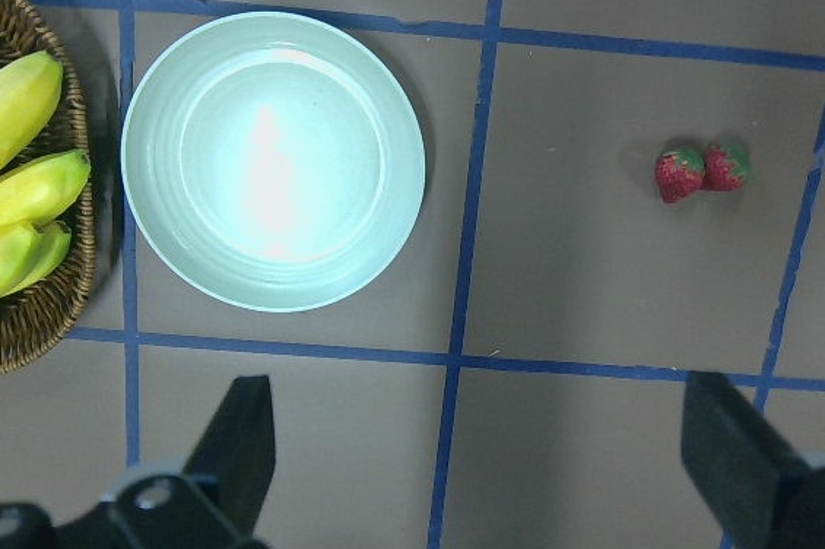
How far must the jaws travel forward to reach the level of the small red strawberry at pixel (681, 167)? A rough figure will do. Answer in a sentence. In the gripper's forward direction, the gap from the tips to the small red strawberry at pixel (681, 167) measures 30 centimeters.
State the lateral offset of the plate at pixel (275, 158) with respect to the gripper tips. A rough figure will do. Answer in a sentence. For the fingers to line up with the plate, the hand should shift 12 centimeters to the left.
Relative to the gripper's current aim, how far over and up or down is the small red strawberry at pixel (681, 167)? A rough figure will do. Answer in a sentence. In its own frame, the gripper should go toward the small red strawberry at pixel (681, 167) by 15 centimeters to the right and 1 centimeter up.
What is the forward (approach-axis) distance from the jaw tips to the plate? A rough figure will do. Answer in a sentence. Looking down the gripper's axis, the fingertips are behind the plate by 31 centimeters.
